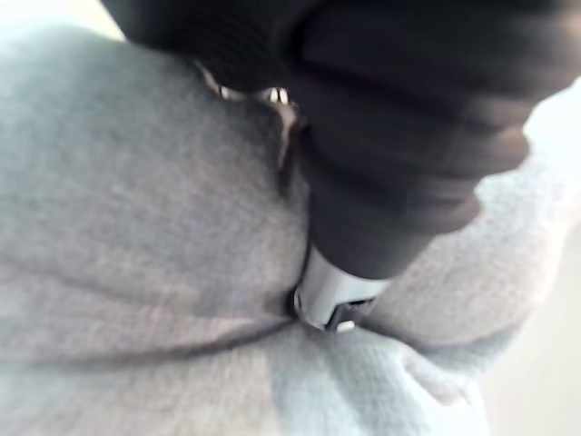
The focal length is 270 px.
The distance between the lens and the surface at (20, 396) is 6 cm.
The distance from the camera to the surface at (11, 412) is 6 cm.
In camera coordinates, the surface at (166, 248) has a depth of 7 cm.
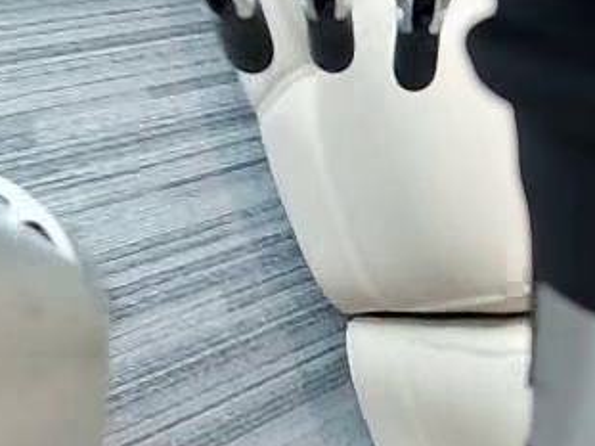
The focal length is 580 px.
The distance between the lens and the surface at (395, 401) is 53 cm.
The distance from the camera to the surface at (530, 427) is 7 cm.
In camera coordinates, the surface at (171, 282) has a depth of 66 cm.
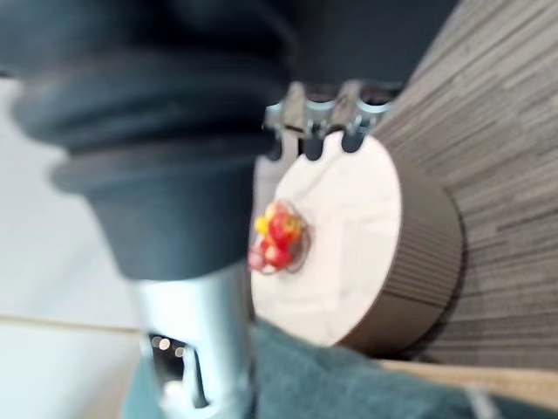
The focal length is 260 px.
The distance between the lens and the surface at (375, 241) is 58 cm.
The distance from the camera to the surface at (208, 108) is 4 cm.
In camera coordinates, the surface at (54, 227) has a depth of 83 cm.
